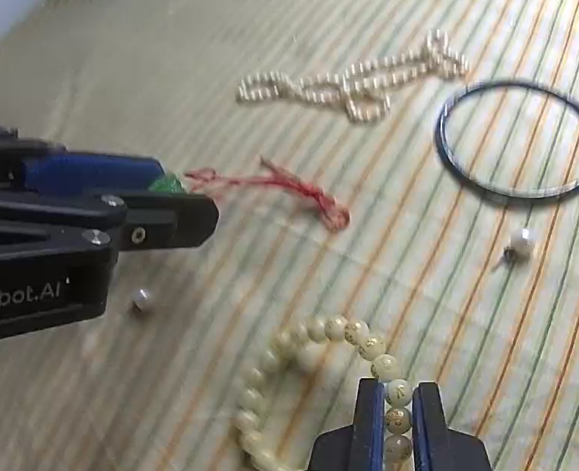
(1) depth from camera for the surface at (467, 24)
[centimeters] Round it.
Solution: Maybe 22 centimeters.
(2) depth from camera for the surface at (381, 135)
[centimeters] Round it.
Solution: Maybe 19 centimeters.
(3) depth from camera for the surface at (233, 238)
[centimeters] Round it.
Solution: Maybe 19 centimeters.
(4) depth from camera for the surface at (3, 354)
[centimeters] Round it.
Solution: Maybe 20 centimeters.
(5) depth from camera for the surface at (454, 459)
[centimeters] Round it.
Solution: Maybe 8 centimeters.
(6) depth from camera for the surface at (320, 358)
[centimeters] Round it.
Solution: Maybe 15 centimeters.
